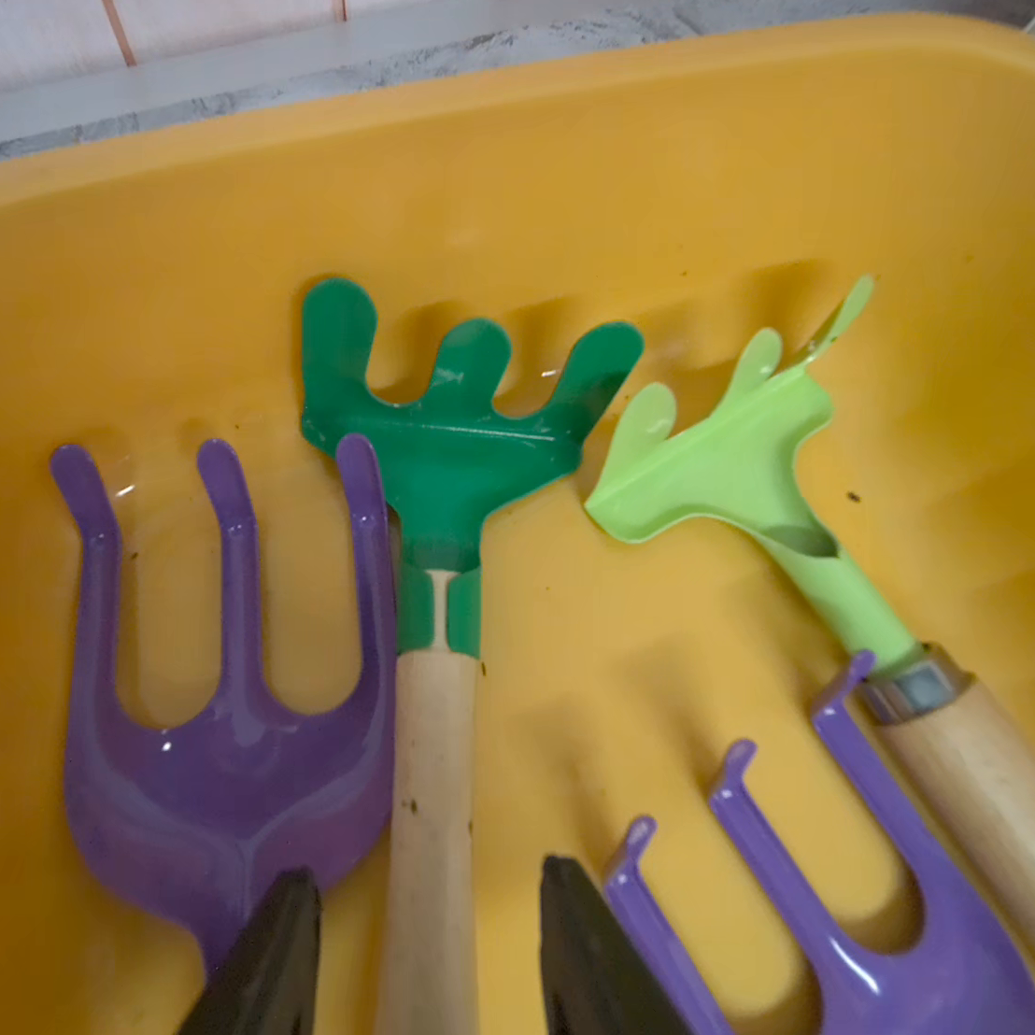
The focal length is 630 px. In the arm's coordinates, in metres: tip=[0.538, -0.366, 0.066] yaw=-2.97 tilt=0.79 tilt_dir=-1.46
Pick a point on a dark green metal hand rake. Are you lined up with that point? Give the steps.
Dark green metal hand rake: pixel (449, 446)
Spot straight below the gripper: (423, 860)
Gap right in the image ≈ 0.006 m
Gap up in the image ≈ 0.081 m
Image right, in the arm's axes = (cos(yaw), sin(yaw)) = (cos(-2.97), sin(-2.97)) = (-0.985, -0.171)
Image up, in the arm's axes = (-sin(yaw), cos(yaw)) = (0.171, -0.985)
Move = gap right × image right + gap up × image up = 0.006 × (-0.985, -0.171) + 0.081 × (0.171, -0.985) = (0.008, -0.081) m
Goal = tip + move = (0.538, -0.366) + (0.008, -0.081) = (0.546, -0.447) m
Distance to move = √(0.008² + (-0.081)²) = 0.081 m
Lined up (within 0.02 m)? 0.081 ≥ 0.02, so no
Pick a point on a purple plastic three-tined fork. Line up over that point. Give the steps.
Purple plastic three-tined fork: pixel (227, 765)
Spot straight below the gripper: (423, 860)
Gap right in the image ≈ -0.040 m
Gap up in the image ≈ 0.015 m
Image right, in the arm's axes = (cos(yaw), sin(yaw)) = (cos(-2.97), sin(-2.97)) = (-0.985, -0.171)
Image up, in the arm's axes = (-sin(yaw), cos(yaw)) = (0.171, -0.985)
Move = gap right × image right + gap up × image up = -0.040 × (-0.985, -0.171) + 0.015 × (0.171, -0.985) = (0.042, -0.008) m
Goal = tip + move = (0.538, -0.366) + (0.042, -0.008) = (0.580, -0.374) m
Distance to move = √(0.042² + (-0.008)²) = 0.043 m
Lined up before moving (within 0.02 m)? 0.043 ≥ 0.02, so no
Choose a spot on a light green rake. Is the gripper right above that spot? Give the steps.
Light green rake: pixel (711, 464)
Spot straight below the gripper: (423, 860)
Gap right in the image ≈ 0.068 m
Gap up in the image ≈ 0.078 m
Image right, in the arm's axes = (cos(yaw), sin(yaw)) = (cos(-2.97), sin(-2.97)) = (-0.985, -0.171)
Image up, in the arm's axes = (-sin(yaw), cos(yaw)) = (0.171, -0.985)
Move = gap right × image right + gap up × image up = 0.068 × (-0.985, -0.171) + 0.078 × (0.171, -0.985) = (-0.054, -0.088) m
Goal = tip + move = (0.538, -0.366) + (-0.054, -0.088) = (0.484, -0.454) m
Distance to move = √((-0.054)² + (-0.088)²) = 0.103 m
Lined up (within 0.02 m)? 0.103 ≥ 0.02, so no
